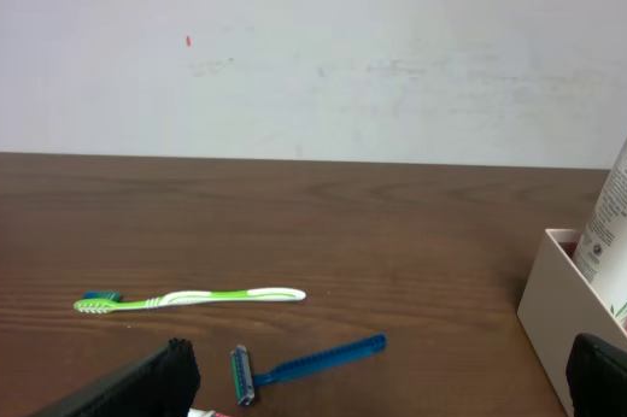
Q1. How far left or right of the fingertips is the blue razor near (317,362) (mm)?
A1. It's 41 millimetres to the left.

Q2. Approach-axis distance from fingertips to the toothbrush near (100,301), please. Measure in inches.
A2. 7.6 inches or so.

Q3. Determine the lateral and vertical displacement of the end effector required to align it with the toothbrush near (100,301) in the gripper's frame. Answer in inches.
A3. Shift 9.1 inches to the left and 5.4 inches down.

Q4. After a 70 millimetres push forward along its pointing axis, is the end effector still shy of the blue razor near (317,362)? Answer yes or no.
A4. Yes.

